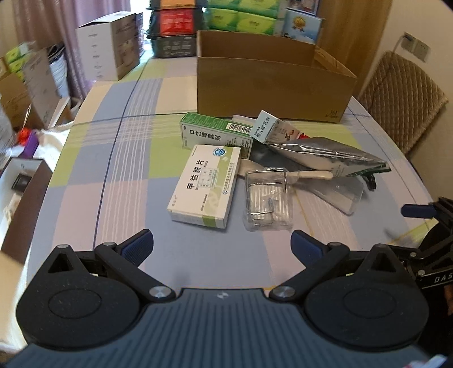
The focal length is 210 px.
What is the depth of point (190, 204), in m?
0.250
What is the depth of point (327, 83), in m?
0.355
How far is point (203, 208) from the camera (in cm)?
24.5
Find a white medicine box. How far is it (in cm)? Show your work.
Location: (205, 185)
Opposite edges: (180, 175), (233, 192)
Size in the image = √((233 - 180)² + (192 - 175)²) = 56 px
True size ≈ 7.5 cm
Distance from the camera = focal length · true size / size in the image = 210 · 7.5 / 56 = 28.1 cm
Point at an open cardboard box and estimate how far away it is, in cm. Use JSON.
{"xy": [272, 88], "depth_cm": 36.2}
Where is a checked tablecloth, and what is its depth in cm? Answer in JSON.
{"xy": [119, 158], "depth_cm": 32.7}
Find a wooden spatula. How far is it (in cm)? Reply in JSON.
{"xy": [309, 175], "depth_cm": 28.8}
